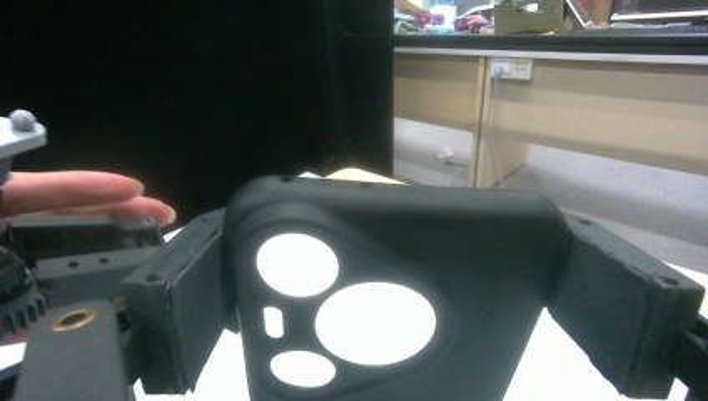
<question>Give me the range from the camera to the spot at (x=673, y=356). [metres]</question>
<answer>0.067</answer>
<question>Tell me how far into the scene the phone case located at (x=468, y=243) sits, measured from the camera. [metres]</question>
<answer>0.080</answer>
<question>I'm trying to figure out if the spot at (x=323, y=283) or the spot at (x=688, y=67) is closer to the camera. Which?</question>
<answer>spot at (x=323, y=283)</answer>
<question>i need the depth for the spot at (x=570, y=101)
[metres]</question>
<answer>1.382</answer>
<question>Tell me how far into the scene the spot at (x=560, y=29) sits, measured from the camera. [metres]</question>
<answer>1.445</answer>
<question>Does the spot at (x=548, y=336) fall at a range of less than 0.4 m from the camera? Answer yes or no.</question>
<answer>yes</answer>
<question>depth from camera for the spot at (x=411, y=301)
[metres]</question>
<answer>0.083</answer>
